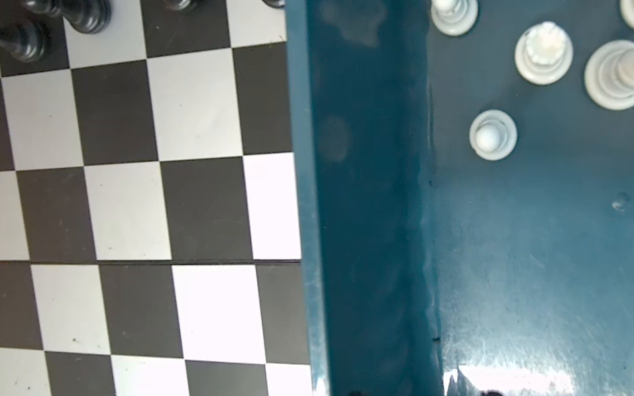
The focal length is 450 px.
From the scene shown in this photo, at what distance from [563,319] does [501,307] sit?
0.021 metres

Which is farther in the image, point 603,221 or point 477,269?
point 477,269

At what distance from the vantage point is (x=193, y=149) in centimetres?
17.8

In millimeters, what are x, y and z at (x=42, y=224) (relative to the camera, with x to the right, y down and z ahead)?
(-108, 9, 216)

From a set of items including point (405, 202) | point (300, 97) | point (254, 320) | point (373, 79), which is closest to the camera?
point (300, 97)

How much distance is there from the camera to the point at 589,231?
13.5 centimetres

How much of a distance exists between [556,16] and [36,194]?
213mm

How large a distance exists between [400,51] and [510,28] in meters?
0.037

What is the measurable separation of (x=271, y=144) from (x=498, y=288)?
0.093m

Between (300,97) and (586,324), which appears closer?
(300,97)

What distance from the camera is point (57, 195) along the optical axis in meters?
0.210

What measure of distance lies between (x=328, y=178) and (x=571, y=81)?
86 millimetres

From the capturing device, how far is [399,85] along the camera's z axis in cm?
14.5

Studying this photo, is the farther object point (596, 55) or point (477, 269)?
point (477, 269)

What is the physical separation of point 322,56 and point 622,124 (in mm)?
97

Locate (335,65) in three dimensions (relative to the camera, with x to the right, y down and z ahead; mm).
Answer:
(5, -31, 111)

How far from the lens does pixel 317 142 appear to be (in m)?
0.106

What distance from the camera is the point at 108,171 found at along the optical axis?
19.6 centimetres

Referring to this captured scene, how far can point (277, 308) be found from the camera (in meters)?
0.174

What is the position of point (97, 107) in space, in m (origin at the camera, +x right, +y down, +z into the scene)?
(-0.080, -0.033, 0.193)

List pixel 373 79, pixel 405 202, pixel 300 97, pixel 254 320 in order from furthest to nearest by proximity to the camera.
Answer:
pixel 254 320 > pixel 405 202 > pixel 373 79 > pixel 300 97

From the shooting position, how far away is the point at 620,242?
13.1 cm

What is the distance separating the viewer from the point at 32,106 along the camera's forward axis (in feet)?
0.682
